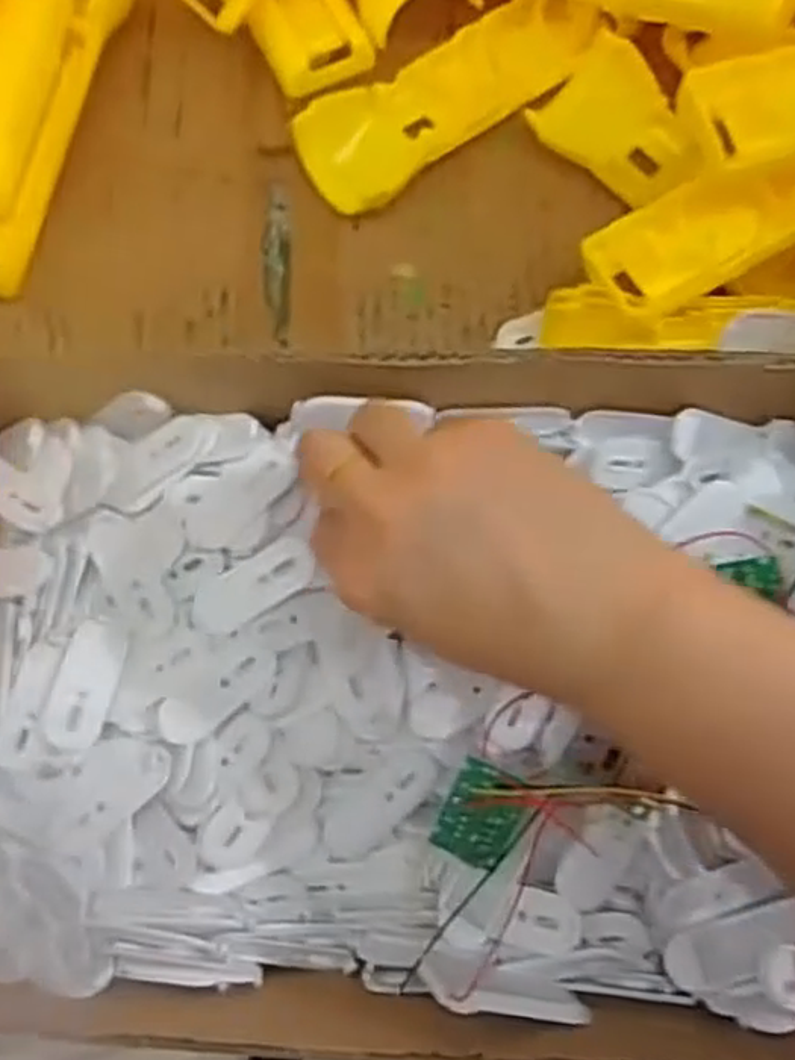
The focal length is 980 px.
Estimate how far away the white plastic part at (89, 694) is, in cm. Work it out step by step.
Opposite edges: (107, 622), (61, 752)
Real span ~ 5.0 cm
Span in pixels = sqrt((107 - 61)**2 + (752 - 622)**2) = 138 px
Depth = focal length * real span / span in pixels = 980 * 5.0 / 138 = 35.5 cm
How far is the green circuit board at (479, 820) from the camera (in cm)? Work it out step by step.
Opposite edges: (507, 774), (458, 860)
Real span ~ 3.5 cm
Span in pixels = sqrt((507 - 458)**2 + (860 - 774)**2) = 99 px
Depth = focal length * real span / span in pixels = 980 * 3.5 / 99 = 34.6 cm
